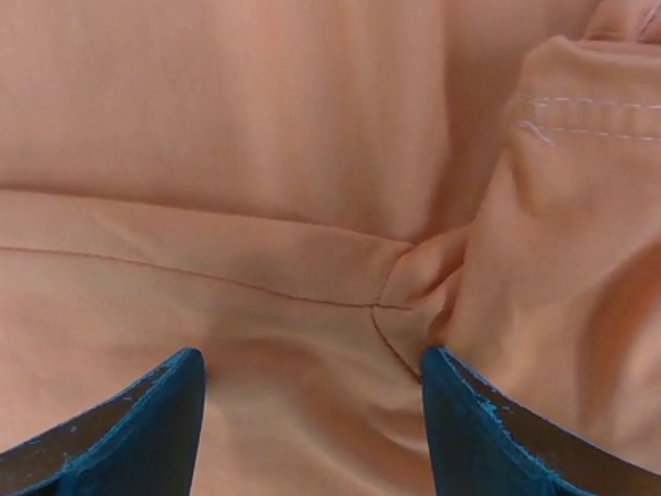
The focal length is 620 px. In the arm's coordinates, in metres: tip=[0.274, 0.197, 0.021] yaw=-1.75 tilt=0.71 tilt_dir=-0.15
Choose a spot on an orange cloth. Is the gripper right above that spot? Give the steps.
Orange cloth: at (308, 137)
Going straight down, the gripper lands at: (313, 355)
Gap right in the picture ≈ -0.001 m
Gap up in the picture ≈ 0.053 m
Picture right, in the arm's axes = (cos(yaw), sin(yaw)) = (cos(-1.75), sin(-1.75)) = (-0.178, -0.984)
Picture up, in the arm's axes = (-sin(yaw), cos(yaw)) = (0.984, -0.178)
Move = gap right × picture right + gap up × picture up = -0.001 × (-0.178, -0.984) + 0.053 × (0.984, -0.178) = (0.052, -0.008) m
New position = tip + move = (0.274, 0.197) + (0.052, -0.008) = (0.326, 0.189) m
Distance to move = √(0.052² + (-0.008)²) = 0.053 m
Lined up (within 0.02 m)? 0.053 ≥ 0.02, so no
